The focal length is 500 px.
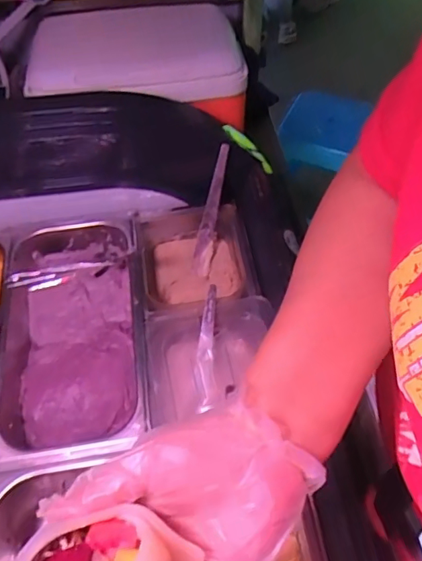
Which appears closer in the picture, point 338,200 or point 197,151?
point 338,200

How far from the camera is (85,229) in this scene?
726 mm

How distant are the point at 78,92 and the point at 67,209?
16.3 centimetres

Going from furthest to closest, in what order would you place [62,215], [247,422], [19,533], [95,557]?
1. [62,215]
2. [19,533]
3. [247,422]
4. [95,557]

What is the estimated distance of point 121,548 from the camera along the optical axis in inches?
10.13

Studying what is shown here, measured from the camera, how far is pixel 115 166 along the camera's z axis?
2.368 feet

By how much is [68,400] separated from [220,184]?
0.36 m

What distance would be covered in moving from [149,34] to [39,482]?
2.302ft

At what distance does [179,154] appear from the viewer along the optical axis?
2.483ft

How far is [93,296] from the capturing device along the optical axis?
2.296 feet

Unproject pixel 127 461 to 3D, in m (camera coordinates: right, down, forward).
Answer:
(-0.046, 0.099, 0.281)

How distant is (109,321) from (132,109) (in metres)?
0.29

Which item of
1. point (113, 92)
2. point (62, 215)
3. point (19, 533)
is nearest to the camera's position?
point (19, 533)

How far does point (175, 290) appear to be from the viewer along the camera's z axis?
2.404ft

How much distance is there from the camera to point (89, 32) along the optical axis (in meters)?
0.81

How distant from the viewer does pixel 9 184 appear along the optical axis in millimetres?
671

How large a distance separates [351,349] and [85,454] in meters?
0.35

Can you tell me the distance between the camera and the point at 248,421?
0.952ft

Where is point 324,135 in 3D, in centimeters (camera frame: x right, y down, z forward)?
(36.9, -47.4, 161.2)

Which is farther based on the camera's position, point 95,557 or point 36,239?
point 36,239

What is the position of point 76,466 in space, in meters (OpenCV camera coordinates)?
(-0.141, 0.195, 0.541)

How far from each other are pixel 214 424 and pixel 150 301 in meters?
0.37
